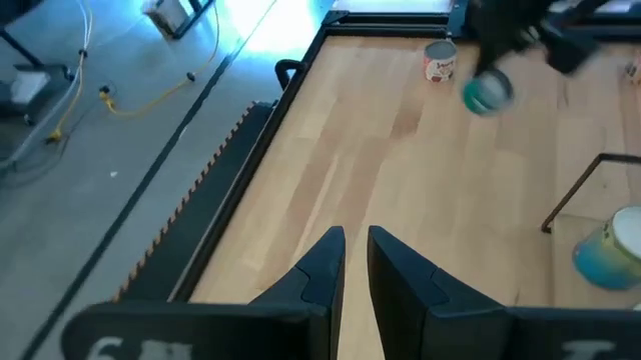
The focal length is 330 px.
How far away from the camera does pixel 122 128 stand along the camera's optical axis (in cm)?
227.3

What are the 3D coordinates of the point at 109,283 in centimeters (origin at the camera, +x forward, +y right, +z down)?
(161.5, -107.6, 50.5)

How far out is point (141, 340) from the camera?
0.118 feet

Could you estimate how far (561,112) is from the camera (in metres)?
0.586

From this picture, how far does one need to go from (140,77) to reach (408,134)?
8.630 ft

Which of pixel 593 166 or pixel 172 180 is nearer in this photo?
pixel 593 166

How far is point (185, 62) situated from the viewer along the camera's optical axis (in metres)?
2.542

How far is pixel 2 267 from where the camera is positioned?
1.822m

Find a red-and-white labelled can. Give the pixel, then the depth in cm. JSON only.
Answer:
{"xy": [440, 63], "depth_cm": 65.0}

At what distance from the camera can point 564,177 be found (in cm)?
52.1

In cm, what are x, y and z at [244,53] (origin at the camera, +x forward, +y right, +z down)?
(244.0, -59.4, -98.2)

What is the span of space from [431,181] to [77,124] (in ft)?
9.159

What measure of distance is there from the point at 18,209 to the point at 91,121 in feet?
2.462

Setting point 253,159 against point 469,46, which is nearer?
point 253,159

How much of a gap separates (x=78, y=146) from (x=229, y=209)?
7.546ft

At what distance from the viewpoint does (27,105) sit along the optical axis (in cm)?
254.2

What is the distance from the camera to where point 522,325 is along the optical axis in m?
0.035

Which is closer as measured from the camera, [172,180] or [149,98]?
[172,180]
